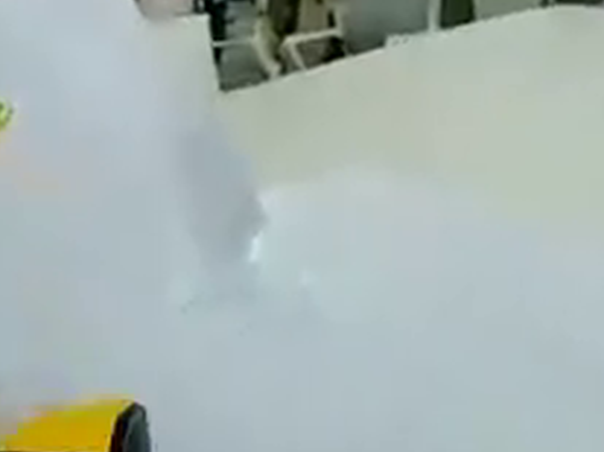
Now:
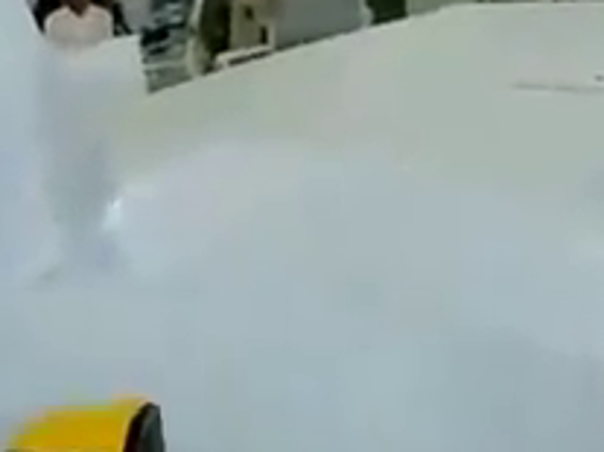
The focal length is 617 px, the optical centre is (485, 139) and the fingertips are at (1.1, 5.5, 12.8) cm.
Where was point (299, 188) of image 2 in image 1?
[422, 221]
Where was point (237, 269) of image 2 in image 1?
[380, 310]
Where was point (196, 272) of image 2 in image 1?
[340, 311]
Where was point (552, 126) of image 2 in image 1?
out of view
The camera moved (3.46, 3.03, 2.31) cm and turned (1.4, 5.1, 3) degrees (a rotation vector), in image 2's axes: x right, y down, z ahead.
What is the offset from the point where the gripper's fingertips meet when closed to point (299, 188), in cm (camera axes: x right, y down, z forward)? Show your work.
Match in image 1: (422, 221)
Lens distortion: too large to triangulate
Depth ≈ 32.5 cm
Right of the camera ≈ -10.2 cm
Down from the camera ≈ 2.7 cm
From the fingertips = (right, down, depth) - fingertips = (-10.2, 2.7, 32.5) - (1.1, 5.5, 12.8) = (-11.3, -2.8, 19.7) cm
Between the fingers? no
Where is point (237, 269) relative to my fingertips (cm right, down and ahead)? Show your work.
Match in image 1: (380, 310)
Lens distortion: too large to triangulate
Depth ≈ 23.9 cm
Right of the camera ≈ -10.3 cm
Down from the camera ≈ 5.5 cm
From the fingertips = (right, down, depth) - fingertips = (-10.3, 5.5, 23.9) - (1.1, 5.5, 12.8) = (-11.4, 0.0, 11.1) cm
Between the fingers? no
